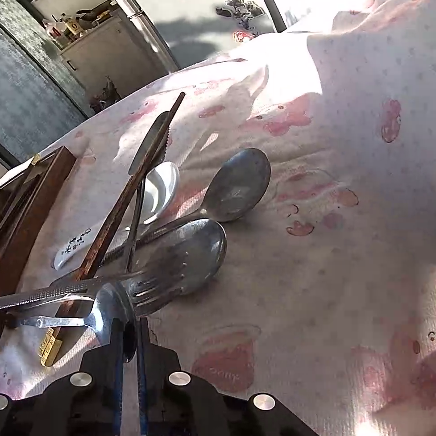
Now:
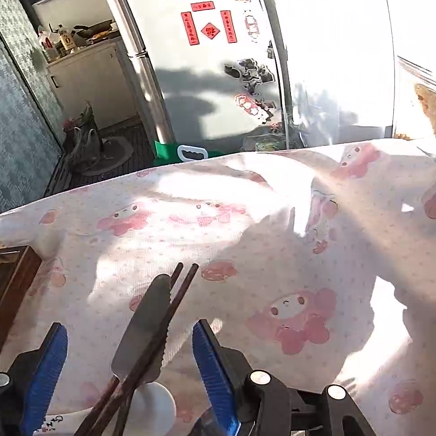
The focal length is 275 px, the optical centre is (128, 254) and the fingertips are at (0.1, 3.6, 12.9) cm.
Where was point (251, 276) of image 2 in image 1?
[237, 106]
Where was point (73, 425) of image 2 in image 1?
[101, 228]
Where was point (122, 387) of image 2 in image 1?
[136, 175]
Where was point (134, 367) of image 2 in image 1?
[145, 160]
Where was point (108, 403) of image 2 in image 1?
[127, 191]
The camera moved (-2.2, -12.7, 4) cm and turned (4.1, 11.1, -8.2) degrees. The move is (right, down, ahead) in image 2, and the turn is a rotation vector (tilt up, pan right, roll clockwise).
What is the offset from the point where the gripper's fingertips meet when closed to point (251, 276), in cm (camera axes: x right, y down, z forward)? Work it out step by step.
In image 1: (237, 106)
Lens distortion: too large to triangulate
Estimated depth ≈ 20.1 cm
Right of the camera ≈ 9.7 cm
Down from the camera ≈ 1.8 cm
From the fingertips = (right, down, depth) - fingertips = (9.7, 1.8, 20.1) - (0.1, 3.6, 12.9) = (9.6, -1.8, 7.2) cm
Between the fingers? no
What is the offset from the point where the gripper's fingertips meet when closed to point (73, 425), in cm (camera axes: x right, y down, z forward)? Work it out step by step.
In image 1: (101, 228)
Lens distortion: too large to triangulate
Estimated depth ≈ 16.0 cm
Right of the camera ≈ -3.8 cm
Down from the camera ≈ 11.8 cm
From the fingertips = (right, down, depth) - fingertips = (-3.8, 11.8, 16.0) - (0.1, 3.6, 12.9) = (-3.9, 8.2, 3.1) cm
Between the fingers? no
